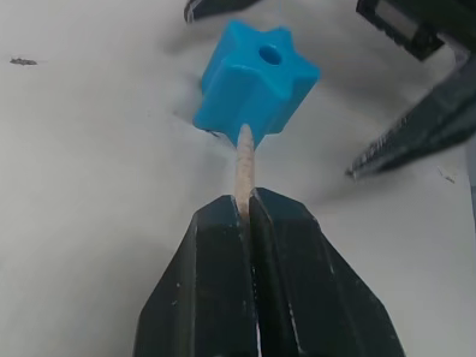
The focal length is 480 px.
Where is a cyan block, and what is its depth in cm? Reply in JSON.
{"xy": [256, 81], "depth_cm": 14.1}
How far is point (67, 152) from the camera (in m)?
0.136
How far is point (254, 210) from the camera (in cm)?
8.8
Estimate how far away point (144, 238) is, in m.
0.128
